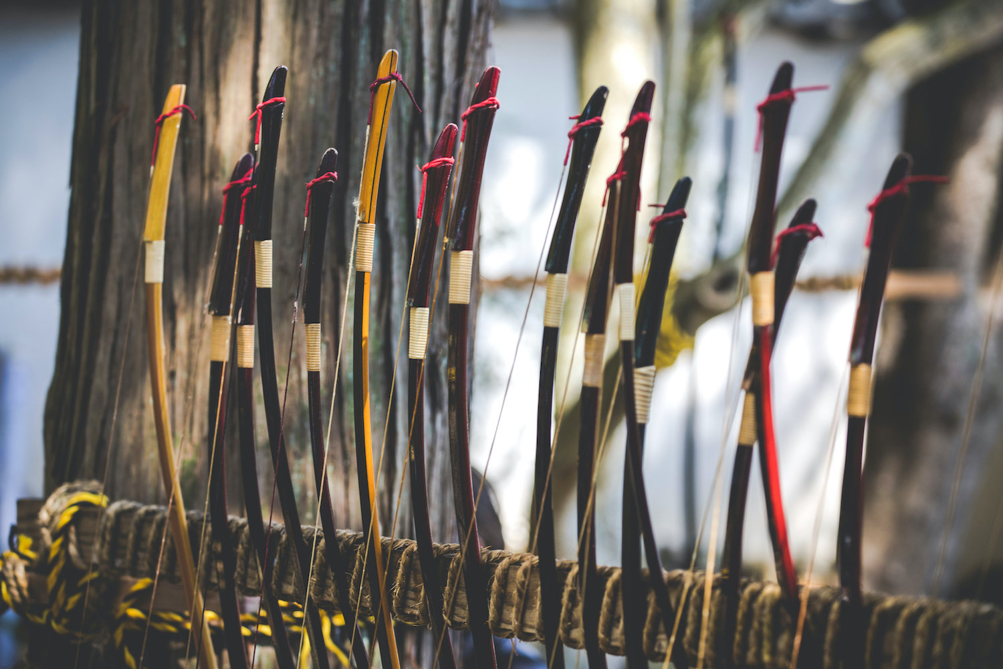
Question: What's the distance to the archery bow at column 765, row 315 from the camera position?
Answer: ~0.870 m

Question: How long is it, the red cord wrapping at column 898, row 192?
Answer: ~0.088 m

